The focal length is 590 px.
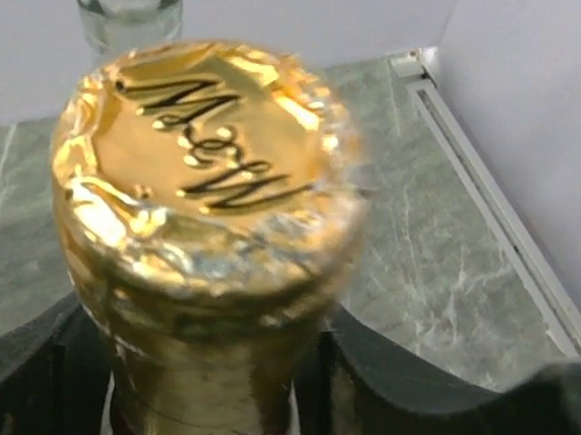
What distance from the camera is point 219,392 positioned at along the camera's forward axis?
0.351ft

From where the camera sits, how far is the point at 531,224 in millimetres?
488

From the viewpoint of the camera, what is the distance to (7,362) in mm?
85

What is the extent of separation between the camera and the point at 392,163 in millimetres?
474

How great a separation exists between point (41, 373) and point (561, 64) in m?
0.43

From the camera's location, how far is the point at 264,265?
9.0 cm

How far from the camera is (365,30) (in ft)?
1.67

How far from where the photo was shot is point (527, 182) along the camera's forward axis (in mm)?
487

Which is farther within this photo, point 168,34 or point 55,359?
point 168,34

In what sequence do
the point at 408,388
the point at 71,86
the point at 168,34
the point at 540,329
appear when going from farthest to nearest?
1. the point at 71,86
2. the point at 540,329
3. the point at 168,34
4. the point at 408,388

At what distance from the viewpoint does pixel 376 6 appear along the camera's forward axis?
49.3cm

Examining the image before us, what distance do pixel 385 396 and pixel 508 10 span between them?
45.8 centimetres

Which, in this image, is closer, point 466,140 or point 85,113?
point 85,113

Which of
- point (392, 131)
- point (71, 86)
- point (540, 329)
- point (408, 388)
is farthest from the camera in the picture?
point (392, 131)

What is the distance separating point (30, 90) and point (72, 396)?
0.39m

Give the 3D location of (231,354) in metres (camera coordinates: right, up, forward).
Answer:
(-0.010, -0.022, 0.096)

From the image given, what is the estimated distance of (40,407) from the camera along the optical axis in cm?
8.5

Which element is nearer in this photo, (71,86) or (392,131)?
(71,86)

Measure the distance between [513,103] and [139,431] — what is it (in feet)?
1.43

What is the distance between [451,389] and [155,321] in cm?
4.3

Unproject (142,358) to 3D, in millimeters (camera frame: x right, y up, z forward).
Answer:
(-26, -24, 99)

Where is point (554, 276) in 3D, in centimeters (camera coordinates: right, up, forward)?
(18.8, -4.3, 44.7)

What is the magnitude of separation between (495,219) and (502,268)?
1.81 inches
